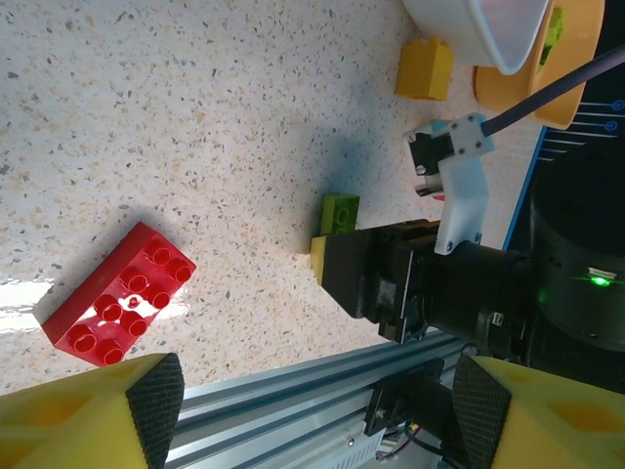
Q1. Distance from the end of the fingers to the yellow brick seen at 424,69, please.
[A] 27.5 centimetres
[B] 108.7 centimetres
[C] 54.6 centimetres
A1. [A]

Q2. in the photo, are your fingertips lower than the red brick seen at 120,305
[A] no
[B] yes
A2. [B]

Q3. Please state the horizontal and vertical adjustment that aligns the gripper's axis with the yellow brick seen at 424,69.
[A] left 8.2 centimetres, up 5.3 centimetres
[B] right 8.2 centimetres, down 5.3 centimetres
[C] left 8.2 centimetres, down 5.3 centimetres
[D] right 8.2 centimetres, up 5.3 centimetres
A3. [D]

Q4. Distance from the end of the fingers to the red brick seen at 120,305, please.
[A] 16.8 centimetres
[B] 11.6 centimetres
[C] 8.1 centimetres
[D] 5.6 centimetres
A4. [B]

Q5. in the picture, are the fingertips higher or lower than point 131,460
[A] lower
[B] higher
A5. [B]

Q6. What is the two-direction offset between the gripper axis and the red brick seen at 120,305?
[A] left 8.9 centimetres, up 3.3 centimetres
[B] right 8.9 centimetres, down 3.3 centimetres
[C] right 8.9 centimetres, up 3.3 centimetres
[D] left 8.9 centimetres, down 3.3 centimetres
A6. [D]

